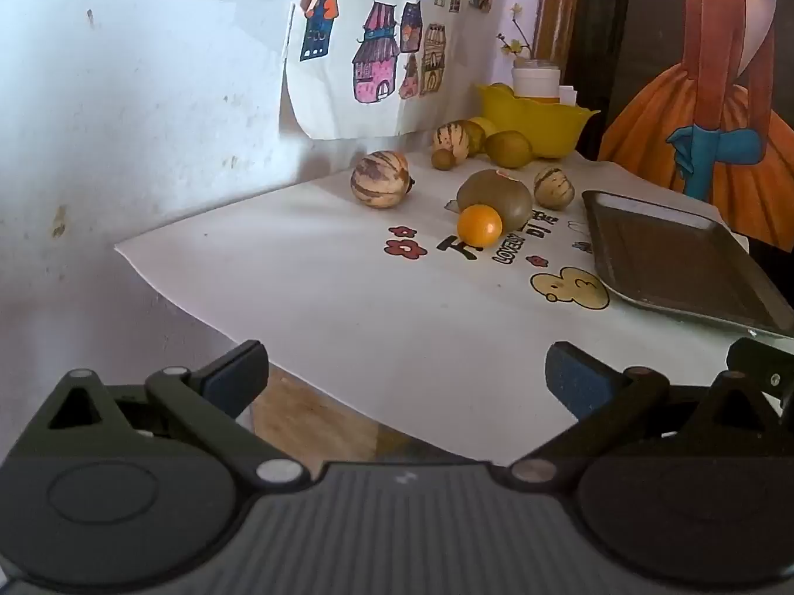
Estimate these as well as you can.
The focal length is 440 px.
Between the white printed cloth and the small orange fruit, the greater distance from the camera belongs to the small orange fruit.
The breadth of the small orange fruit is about 3.6 centimeters.
